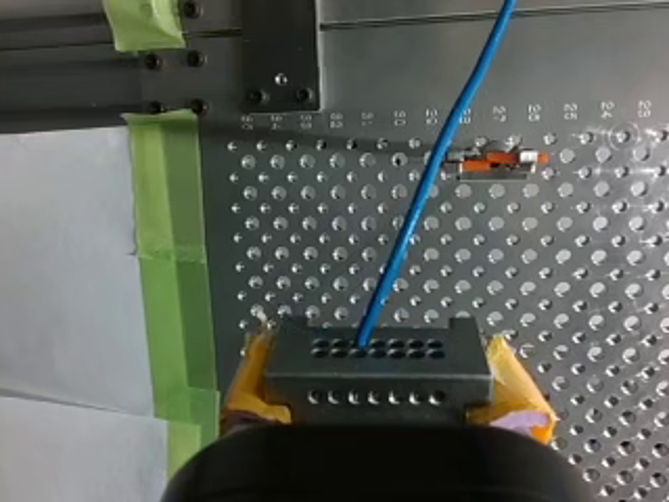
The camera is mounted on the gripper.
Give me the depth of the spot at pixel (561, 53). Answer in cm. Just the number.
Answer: 35.8
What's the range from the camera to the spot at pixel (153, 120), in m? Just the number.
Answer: 0.426
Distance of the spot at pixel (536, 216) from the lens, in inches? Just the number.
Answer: 14.8
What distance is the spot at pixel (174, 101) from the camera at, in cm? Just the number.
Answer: 42.3
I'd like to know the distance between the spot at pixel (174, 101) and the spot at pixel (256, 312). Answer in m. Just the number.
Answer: 0.150
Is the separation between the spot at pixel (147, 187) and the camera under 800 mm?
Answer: Yes.
